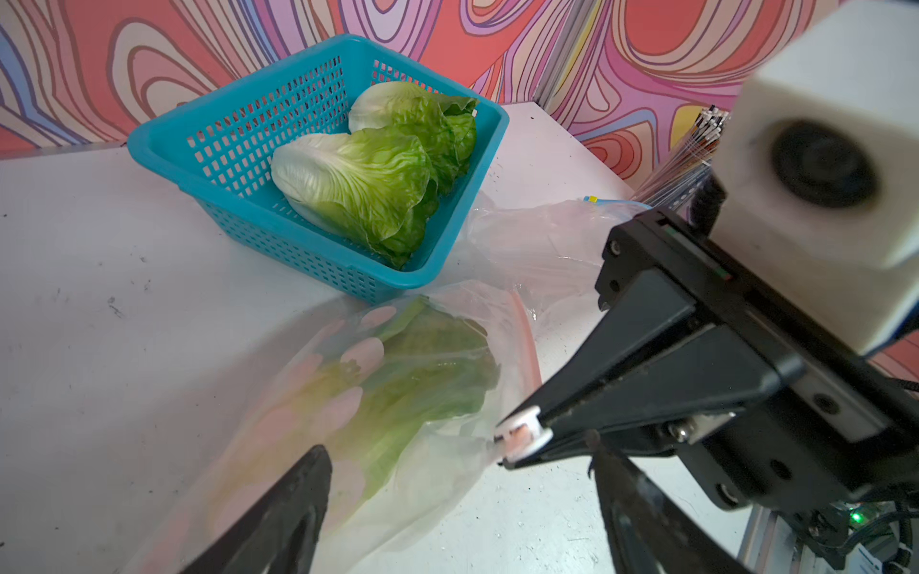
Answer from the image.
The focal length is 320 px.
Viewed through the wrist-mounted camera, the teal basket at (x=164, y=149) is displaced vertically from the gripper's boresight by 6 cm up.
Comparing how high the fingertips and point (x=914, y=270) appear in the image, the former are lower.
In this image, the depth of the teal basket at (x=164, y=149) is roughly 27 cm.
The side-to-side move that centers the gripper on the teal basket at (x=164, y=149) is 25 cm left.
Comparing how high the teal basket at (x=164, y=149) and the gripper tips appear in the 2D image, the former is higher.
